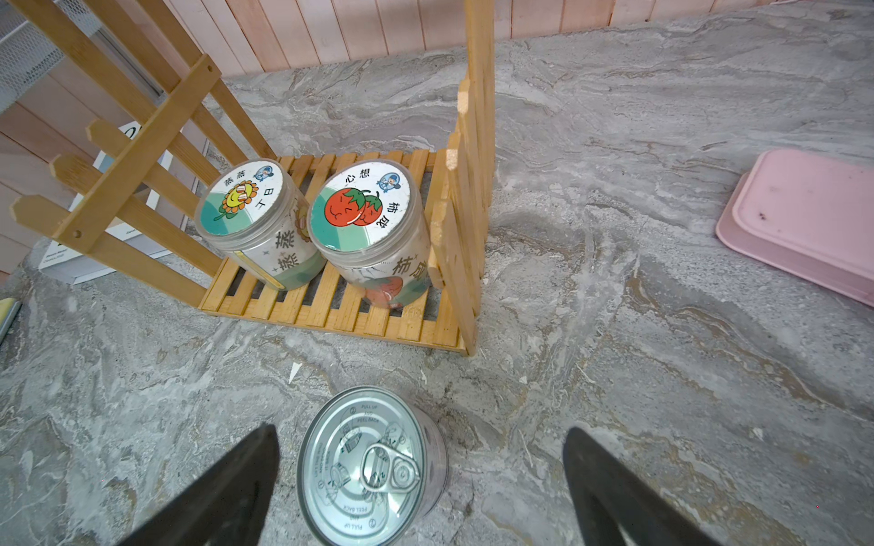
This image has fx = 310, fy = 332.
Prompt: How much farther forward along the gripper's pointing direction is the sunflower lid at (241, 198) than the fingertips? In centimeters, please. Digits only.
Response: 18.7

Prompt: The tomato lid at (362, 201) closer than 20 cm to the fingertips? Answer yes or no.
Response: Yes

Prompt: Which direction and how far sideways to align the fingertips with the sunflower lid at (241, 198)? In centimeters, please. Digits only. Use signs: + is right.
Response: -14.9

Prompt: Relative to where the hand is now, is the pull-tab can at (371, 459) left or right?
Response: left

Prompt: Would a 6 cm advance of the TCP along its approach vector fall short of the pull-tab can at (371, 459)? Answer yes or no.
Response: No

